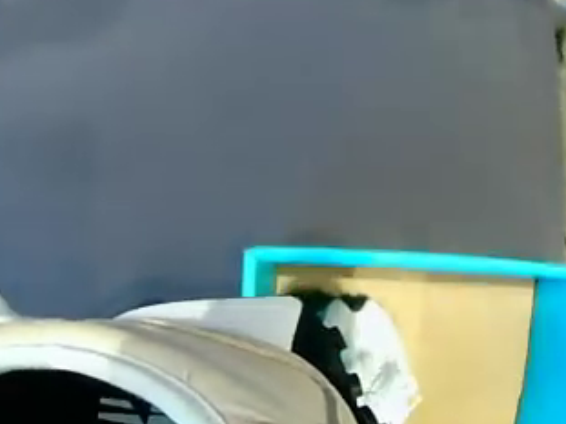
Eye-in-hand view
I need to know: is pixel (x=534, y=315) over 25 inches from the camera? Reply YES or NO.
NO.
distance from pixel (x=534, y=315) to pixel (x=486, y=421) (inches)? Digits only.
5.3
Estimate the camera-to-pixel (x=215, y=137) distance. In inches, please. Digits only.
15.9
